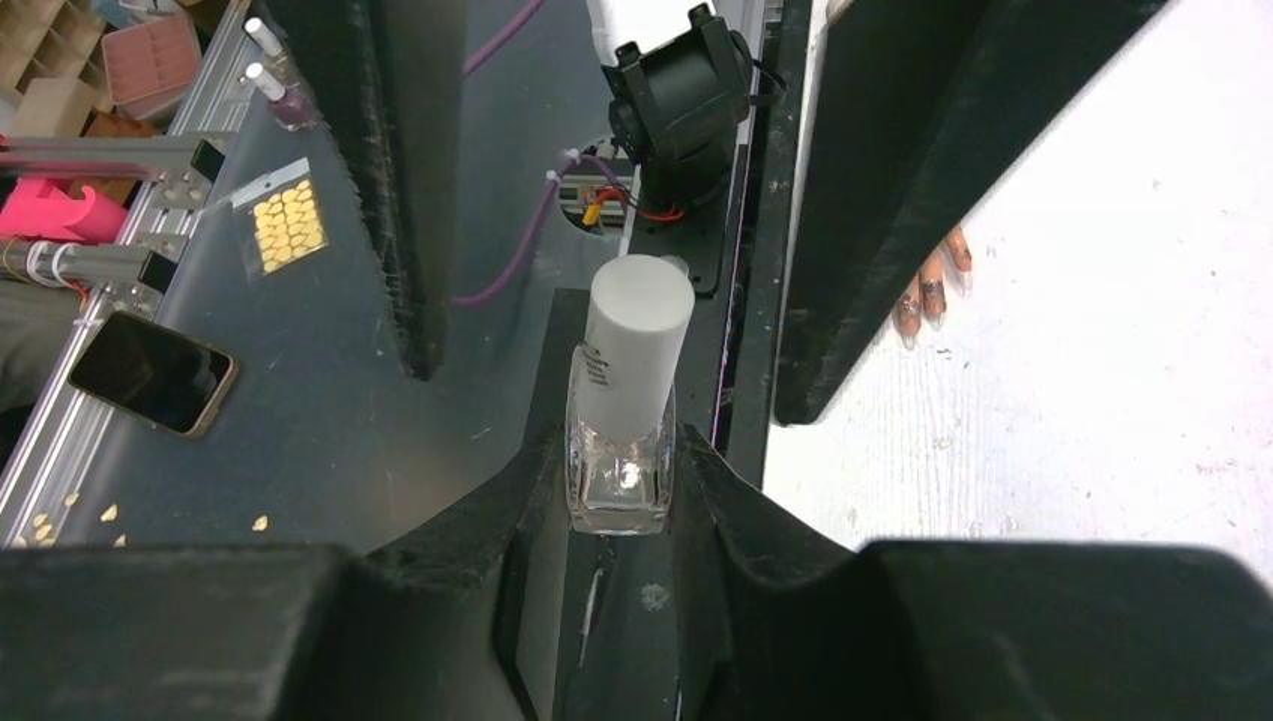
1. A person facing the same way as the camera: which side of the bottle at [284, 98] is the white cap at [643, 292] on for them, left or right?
right
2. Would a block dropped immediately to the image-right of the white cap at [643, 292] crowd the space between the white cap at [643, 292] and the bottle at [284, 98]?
no
